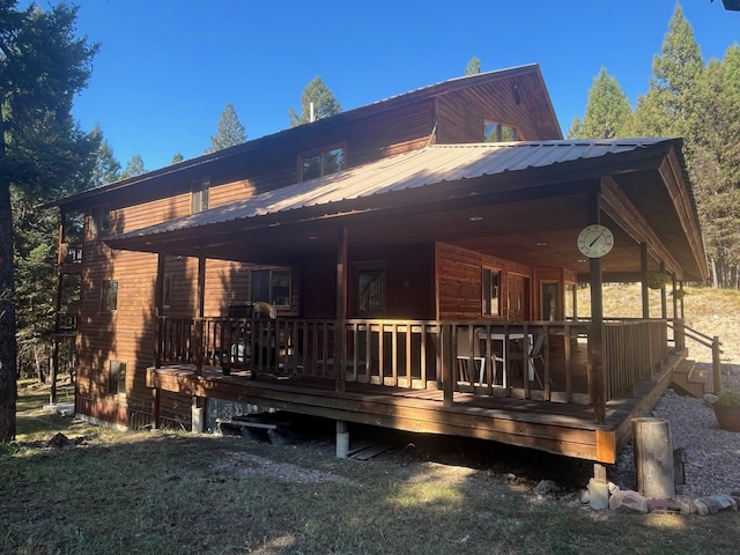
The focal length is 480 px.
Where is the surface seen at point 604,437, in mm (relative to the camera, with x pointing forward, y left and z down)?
(4512, -2192, 1499)

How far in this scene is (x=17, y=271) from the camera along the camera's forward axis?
79.0ft

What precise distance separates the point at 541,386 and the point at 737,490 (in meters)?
2.95

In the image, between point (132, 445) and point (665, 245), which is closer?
point (132, 445)

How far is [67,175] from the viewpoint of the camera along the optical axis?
1423cm

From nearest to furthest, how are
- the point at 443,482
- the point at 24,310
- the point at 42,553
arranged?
1. the point at 42,553
2. the point at 443,482
3. the point at 24,310

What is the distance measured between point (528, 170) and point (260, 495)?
4.17 metres

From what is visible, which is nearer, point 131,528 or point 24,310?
point 131,528

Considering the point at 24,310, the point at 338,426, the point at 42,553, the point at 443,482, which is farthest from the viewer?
the point at 24,310

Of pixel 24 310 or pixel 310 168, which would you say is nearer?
pixel 310 168

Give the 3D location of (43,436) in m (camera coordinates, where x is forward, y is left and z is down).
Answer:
(13.20, 8.94, 4.35)

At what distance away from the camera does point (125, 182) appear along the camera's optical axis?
16453 millimetres

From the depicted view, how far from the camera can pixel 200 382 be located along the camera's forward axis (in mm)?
8477

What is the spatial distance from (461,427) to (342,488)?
1494mm

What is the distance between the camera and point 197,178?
14.7 metres

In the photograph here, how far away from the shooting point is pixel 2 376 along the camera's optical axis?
1254 cm

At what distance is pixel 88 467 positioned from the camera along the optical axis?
566 cm

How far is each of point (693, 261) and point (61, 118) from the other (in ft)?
64.6

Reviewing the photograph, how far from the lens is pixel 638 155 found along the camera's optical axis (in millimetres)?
4355

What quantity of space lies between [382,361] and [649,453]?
3.06 m

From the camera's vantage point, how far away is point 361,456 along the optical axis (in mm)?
6492

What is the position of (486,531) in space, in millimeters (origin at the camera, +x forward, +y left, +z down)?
(3943, -951, 2077)

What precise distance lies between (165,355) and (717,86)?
141 feet
